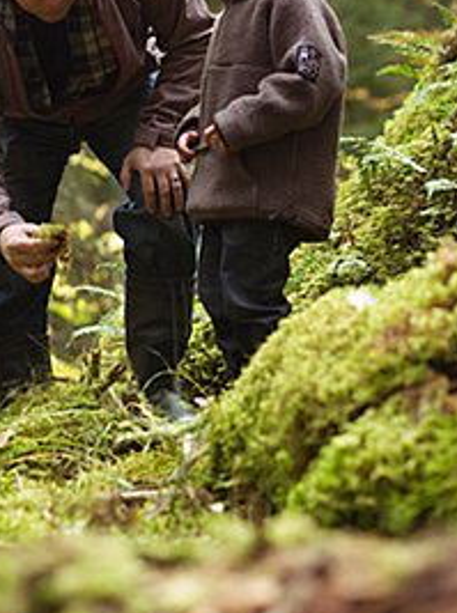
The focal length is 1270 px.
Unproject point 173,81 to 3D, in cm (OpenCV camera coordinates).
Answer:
(-25, -104, 585)

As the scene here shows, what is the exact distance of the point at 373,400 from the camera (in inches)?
118

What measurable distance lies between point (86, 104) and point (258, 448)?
305 centimetres

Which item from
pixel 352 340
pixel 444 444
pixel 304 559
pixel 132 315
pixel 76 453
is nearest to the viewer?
pixel 304 559

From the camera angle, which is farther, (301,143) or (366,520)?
(301,143)

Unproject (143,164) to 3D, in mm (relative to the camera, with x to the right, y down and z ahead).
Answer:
(-369, -623, 5570)

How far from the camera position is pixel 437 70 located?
6642 mm

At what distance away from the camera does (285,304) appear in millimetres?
5170

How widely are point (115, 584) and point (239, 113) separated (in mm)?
3655

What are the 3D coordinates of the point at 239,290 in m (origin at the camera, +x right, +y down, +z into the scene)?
(0.05, -0.06, 5.03)

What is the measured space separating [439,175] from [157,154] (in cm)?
134

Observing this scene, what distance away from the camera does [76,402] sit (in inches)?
227

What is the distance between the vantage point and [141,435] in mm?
4395

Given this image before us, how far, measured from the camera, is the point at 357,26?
18552 millimetres

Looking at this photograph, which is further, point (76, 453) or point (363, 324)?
point (76, 453)

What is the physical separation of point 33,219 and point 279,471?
345 cm

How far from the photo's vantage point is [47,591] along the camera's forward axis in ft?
4.36

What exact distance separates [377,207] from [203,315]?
1.12 metres

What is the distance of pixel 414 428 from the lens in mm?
2816

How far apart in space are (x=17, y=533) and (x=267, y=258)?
1957 mm

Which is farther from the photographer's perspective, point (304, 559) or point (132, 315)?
point (132, 315)

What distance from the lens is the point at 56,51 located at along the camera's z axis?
224 inches

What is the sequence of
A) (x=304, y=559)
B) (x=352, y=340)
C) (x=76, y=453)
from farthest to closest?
(x=76, y=453)
(x=352, y=340)
(x=304, y=559)
